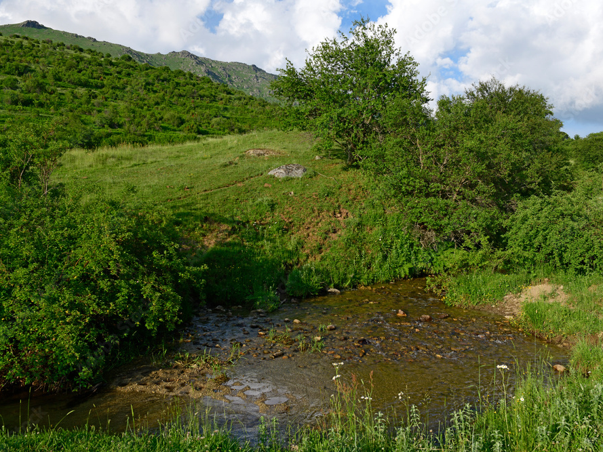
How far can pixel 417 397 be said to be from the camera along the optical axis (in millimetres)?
7835

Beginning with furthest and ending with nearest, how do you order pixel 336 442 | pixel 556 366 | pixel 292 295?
pixel 292 295 > pixel 556 366 > pixel 336 442

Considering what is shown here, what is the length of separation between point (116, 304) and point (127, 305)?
273 mm

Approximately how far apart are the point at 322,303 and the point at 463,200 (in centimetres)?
804

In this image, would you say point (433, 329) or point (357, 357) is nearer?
point (357, 357)

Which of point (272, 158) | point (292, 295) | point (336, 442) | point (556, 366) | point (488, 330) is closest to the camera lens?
point (336, 442)

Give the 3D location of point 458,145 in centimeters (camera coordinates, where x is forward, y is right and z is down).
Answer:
(1750, 711, -367)

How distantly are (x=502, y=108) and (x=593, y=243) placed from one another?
940 inches

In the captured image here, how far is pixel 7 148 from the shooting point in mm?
11241

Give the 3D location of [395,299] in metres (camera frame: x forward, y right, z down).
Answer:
(14.36, 3.50, 2.78)

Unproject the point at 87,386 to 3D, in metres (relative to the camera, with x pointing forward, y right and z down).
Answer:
(8.00, -4.61, 3.46)

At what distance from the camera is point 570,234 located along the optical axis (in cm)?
1345

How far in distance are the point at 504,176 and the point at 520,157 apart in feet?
4.10

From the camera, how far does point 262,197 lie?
19.6 metres

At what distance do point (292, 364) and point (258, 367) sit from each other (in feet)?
2.73

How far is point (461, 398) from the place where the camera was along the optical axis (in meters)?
7.71

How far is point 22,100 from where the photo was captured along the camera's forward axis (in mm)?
44483

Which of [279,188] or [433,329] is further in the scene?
[279,188]

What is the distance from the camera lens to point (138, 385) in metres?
8.19

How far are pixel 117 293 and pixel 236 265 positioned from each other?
6.61 metres

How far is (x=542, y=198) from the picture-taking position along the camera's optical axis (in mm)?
15790

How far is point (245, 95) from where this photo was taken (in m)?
75.6

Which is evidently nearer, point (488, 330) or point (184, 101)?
point (488, 330)
